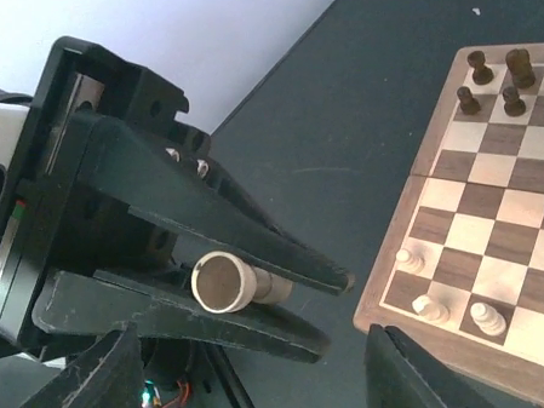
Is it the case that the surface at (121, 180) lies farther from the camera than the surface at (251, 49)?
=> no
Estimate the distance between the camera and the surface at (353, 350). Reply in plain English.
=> The surface at (353, 350) sits about 42.0 cm away.
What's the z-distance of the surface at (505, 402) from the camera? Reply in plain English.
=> 34.2 cm, roughly.
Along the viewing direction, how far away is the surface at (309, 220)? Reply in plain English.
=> That's 50.7 cm.
